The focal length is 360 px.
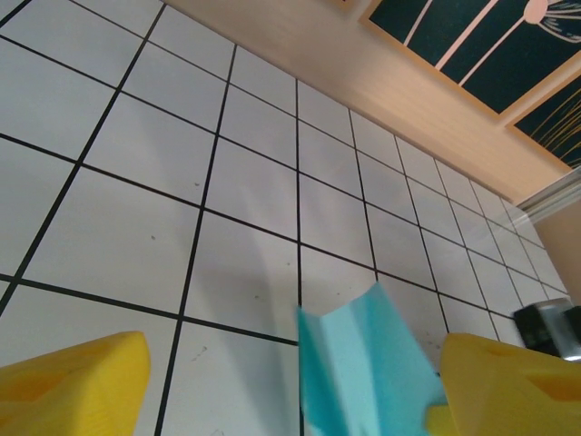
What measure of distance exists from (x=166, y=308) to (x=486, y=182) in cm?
72.6

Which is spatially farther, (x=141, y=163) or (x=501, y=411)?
(x=141, y=163)

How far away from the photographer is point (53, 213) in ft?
0.790

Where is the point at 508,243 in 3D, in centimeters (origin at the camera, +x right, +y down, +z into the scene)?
(39.1, 4.2, 63.3)

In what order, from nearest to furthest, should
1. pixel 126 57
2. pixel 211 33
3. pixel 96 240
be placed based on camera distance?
pixel 96 240, pixel 126 57, pixel 211 33

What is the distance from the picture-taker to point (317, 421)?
258mm

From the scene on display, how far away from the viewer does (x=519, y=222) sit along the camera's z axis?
0.723 meters

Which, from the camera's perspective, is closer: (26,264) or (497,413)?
(497,413)

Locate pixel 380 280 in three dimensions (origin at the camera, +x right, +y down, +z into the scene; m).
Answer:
(0.099, 0.065, 0.387)

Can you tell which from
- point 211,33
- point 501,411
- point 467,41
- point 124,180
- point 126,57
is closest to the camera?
point 501,411

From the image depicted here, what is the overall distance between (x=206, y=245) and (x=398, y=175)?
0.355m

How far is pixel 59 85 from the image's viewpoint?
300 mm

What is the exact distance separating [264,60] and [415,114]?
28.2 cm

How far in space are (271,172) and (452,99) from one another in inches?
15.80

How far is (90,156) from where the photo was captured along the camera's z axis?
11.00 inches

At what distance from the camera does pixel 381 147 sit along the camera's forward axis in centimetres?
56.5

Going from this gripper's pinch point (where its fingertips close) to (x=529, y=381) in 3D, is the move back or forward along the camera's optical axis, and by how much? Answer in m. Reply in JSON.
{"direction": "back", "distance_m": 0.027}

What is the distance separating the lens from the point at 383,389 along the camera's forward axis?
0.250 meters

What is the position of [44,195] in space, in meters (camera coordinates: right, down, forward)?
(-0.168, -0.017, 0.244)

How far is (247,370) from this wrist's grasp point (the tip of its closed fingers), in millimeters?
179

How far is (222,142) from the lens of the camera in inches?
14.63

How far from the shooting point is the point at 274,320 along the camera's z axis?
289 millimetres

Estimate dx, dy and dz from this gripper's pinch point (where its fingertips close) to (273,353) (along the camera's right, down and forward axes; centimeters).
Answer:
(-1.3, 6.7, 17.8)

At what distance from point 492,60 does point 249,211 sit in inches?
19.06

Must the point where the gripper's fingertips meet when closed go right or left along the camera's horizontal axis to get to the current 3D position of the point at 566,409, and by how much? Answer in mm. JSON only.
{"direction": "right", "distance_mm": 44}

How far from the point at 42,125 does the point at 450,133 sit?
631mm
